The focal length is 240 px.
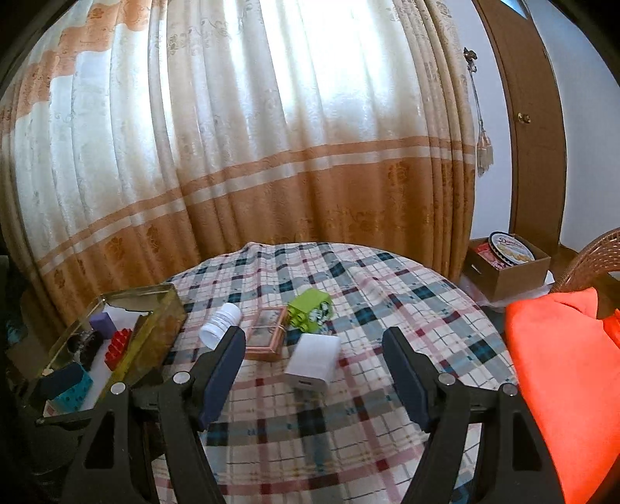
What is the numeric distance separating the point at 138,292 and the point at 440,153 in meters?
0.82

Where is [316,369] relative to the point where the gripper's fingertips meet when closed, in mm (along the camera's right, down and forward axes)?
(2, 48, 55)

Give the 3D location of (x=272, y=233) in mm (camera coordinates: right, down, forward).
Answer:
(-107, -89, 631)

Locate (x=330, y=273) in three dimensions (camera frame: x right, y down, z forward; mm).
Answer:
(27, 10, 354)

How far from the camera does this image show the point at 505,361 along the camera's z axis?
0.15m

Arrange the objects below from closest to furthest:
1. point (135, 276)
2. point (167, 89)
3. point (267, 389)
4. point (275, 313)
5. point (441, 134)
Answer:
point (267, 389), point (275, 313), point (167, 89), point (441, 134), point (135, 276)

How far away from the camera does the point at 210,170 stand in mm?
540

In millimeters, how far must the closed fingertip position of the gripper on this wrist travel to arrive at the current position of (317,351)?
83

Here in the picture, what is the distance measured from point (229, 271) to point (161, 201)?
39.3 cm

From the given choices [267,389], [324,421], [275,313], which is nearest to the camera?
[324,421]

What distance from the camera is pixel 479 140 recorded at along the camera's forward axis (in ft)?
2.33

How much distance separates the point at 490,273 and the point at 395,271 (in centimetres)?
65.5

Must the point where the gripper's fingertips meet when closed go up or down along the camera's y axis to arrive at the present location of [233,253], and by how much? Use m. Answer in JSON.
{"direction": "up", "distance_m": 0.065}

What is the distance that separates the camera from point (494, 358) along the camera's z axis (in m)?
0.16

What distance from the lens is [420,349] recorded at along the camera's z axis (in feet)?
0.64

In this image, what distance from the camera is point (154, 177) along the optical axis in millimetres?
559

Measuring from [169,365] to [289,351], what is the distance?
0.15 meters

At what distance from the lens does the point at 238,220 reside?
1.975 feet

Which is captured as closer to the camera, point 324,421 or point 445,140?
point 324,421

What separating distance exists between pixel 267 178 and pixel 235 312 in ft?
1.33

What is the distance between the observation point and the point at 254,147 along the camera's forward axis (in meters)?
0.53

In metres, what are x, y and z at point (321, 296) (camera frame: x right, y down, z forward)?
(0.009, 0.032, 0.263)

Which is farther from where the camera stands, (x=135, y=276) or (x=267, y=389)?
(x=135, y=276)

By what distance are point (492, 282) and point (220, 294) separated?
86.2cm

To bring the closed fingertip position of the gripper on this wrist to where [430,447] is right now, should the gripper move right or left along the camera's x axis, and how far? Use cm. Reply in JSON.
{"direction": "right", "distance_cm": 3.0}

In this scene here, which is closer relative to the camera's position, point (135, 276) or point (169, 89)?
point (169, 89)

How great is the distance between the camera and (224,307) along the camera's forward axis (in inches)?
10.65
